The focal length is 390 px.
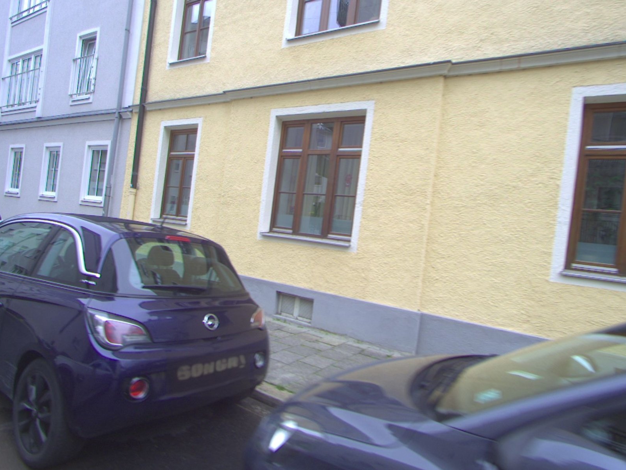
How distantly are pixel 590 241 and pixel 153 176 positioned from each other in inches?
326

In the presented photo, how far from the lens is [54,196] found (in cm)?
1134

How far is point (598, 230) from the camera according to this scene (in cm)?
450

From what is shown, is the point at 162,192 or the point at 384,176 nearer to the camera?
the point at 384,176

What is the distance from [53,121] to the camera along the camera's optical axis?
11461mm

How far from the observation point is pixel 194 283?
3869 mm

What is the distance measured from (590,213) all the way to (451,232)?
5.31 feet

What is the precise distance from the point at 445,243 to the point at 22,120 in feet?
45.5

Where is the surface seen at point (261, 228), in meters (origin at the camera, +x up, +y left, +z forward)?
(0.11, 0.89, 6.86)

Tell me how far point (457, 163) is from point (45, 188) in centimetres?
1189

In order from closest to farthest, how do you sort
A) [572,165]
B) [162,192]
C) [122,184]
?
[572,165], [162,192], [122,184]

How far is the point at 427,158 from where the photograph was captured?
524cm

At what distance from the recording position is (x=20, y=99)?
509 inches

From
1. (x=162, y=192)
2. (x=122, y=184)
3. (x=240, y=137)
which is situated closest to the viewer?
(x=240, y=137)

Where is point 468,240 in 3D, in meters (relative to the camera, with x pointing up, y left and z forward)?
(-0.07, -2.04, 4.92)

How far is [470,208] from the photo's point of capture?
16.2ft

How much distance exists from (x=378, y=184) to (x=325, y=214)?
1072 millimetres

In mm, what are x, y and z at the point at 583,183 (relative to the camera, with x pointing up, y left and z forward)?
(581, -3179, 4375)

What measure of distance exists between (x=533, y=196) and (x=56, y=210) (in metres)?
11.8

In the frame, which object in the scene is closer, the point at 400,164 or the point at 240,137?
the point at 400,164

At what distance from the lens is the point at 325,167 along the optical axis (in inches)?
276

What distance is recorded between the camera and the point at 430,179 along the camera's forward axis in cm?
522

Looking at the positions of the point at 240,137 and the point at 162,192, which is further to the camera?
the point at 162,192
